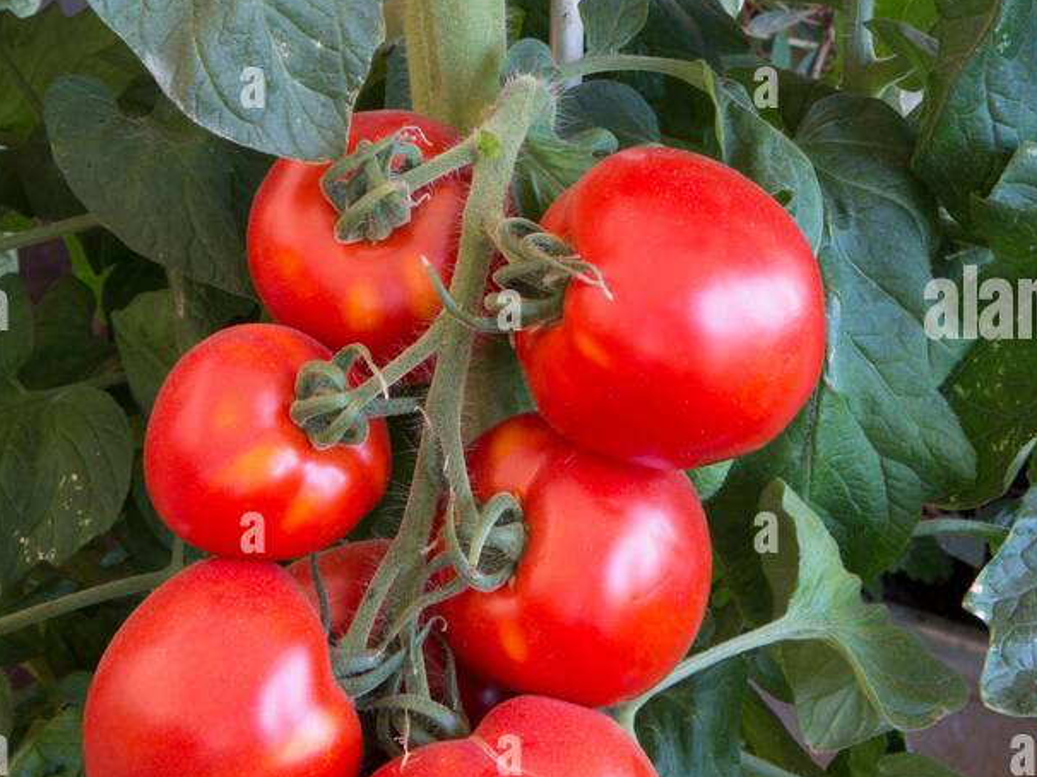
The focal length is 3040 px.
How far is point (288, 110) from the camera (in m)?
0.607
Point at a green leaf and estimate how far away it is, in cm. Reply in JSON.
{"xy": [870, 351], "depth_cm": 73.1}
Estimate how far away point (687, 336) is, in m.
0.592
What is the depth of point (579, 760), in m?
0.577
